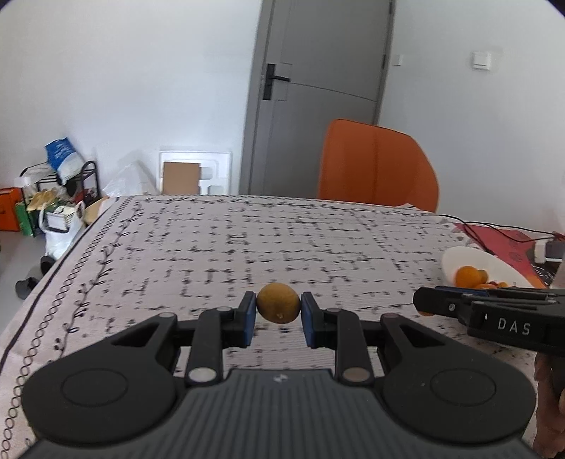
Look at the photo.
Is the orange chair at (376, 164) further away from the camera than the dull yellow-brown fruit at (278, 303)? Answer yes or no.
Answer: Yes.
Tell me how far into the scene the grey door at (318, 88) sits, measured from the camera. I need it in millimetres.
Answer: 1447mm.
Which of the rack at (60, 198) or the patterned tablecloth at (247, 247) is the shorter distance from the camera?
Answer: The patterned tablecloth.
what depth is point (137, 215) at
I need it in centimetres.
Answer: 35.8cm.
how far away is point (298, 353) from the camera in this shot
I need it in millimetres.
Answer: 203mm.
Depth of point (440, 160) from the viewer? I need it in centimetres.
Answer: 108.1cm.
